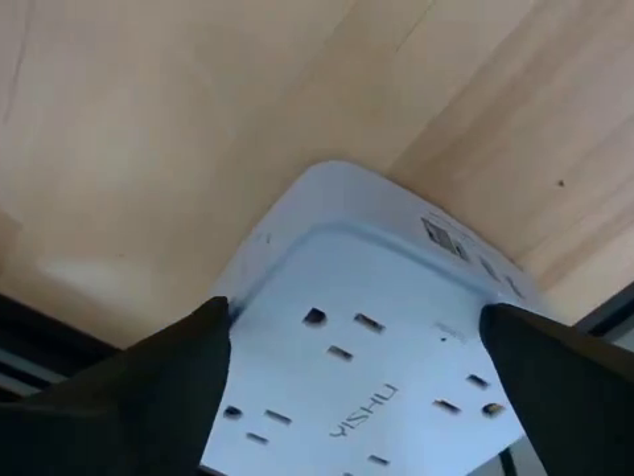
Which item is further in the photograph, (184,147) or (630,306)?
(630,306)

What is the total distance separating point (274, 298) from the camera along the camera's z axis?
0.301 feet

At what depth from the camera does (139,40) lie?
0.104 m

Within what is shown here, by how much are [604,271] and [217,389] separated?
12.6 cm

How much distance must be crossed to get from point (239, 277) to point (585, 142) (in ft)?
0.329

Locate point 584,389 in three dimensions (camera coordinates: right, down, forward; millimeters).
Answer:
(45, 25, 72)

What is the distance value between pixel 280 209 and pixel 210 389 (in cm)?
4.8

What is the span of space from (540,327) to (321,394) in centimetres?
5.3

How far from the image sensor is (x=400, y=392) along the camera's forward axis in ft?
0.349

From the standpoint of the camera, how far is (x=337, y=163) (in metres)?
0.119

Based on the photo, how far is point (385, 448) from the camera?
118mm

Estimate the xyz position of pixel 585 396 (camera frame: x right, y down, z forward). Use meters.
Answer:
(0.045, 0.026, 0.071)

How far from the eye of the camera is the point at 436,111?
0.113m

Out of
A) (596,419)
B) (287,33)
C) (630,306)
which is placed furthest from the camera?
(630,306)

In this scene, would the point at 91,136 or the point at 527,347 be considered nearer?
the point at 527,347

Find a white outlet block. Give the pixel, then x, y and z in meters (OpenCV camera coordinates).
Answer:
(374, 357), at (0.014, 0.028, 0.101)

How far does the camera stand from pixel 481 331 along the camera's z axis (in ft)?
0.341

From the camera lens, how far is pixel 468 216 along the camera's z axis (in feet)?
0.423
